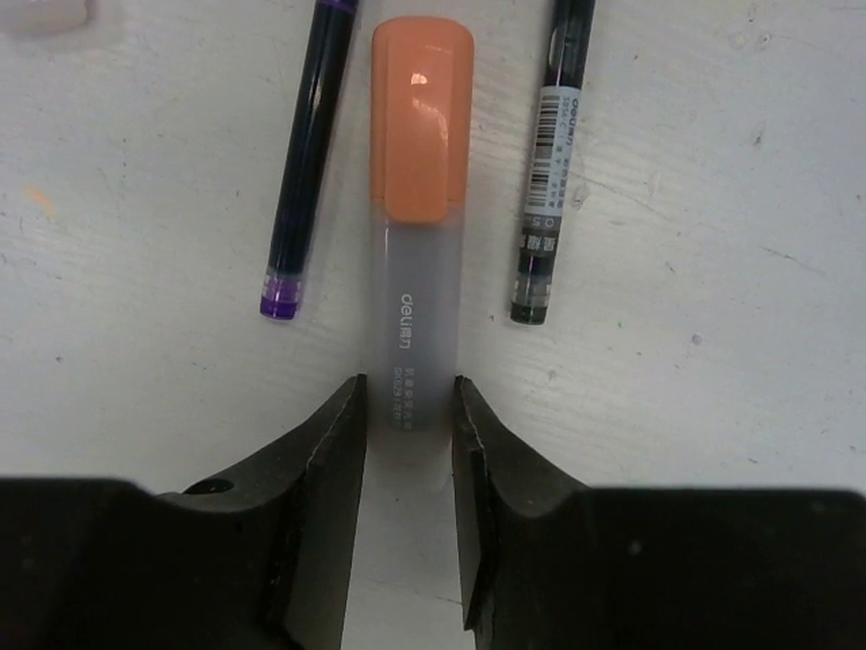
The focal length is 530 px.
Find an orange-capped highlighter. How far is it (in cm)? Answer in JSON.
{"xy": [422, 54], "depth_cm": 11.2}
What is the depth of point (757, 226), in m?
0.14
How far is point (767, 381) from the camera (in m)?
0.15
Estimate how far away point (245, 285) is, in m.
0.14
